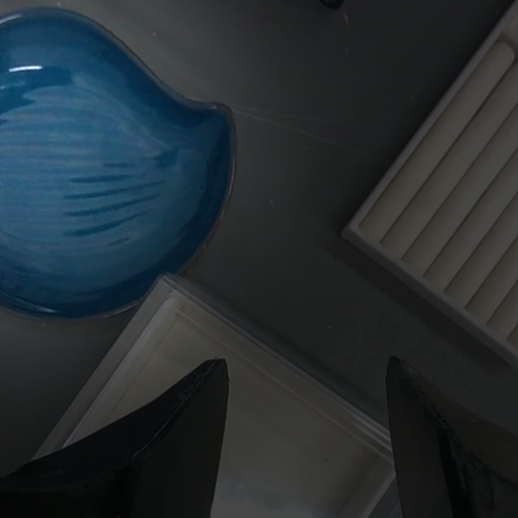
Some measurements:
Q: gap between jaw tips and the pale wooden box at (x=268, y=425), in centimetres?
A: 11.9 centimeters
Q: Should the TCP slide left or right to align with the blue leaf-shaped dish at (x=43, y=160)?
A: left
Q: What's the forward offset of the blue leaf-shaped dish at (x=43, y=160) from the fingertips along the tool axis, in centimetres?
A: 16.1 centimeters
